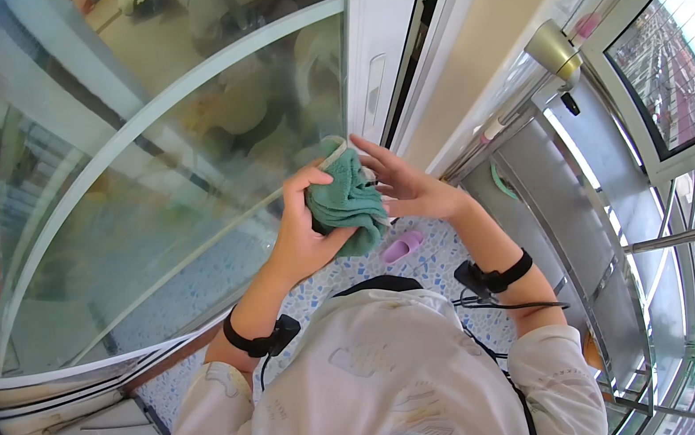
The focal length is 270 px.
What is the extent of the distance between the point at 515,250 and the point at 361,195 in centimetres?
22.5

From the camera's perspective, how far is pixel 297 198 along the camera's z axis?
247 mm

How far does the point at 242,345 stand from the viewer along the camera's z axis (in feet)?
1.036

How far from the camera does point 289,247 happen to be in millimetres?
267

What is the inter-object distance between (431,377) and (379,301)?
0.708ft

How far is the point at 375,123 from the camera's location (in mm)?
445

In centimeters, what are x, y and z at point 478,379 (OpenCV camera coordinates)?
(13.5, 17.0, 22.5)

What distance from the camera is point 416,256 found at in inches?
55.95

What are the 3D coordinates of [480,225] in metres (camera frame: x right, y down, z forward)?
(0.171, 0.012, 0.323)

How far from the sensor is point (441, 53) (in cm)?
35.4

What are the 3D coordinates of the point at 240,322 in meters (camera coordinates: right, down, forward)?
(-0.132, 0.130, 0.302)

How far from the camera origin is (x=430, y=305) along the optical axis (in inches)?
18.90

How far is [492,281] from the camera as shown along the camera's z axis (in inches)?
13.23

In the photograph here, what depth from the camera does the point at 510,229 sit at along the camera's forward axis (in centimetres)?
111.3

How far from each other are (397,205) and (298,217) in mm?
116
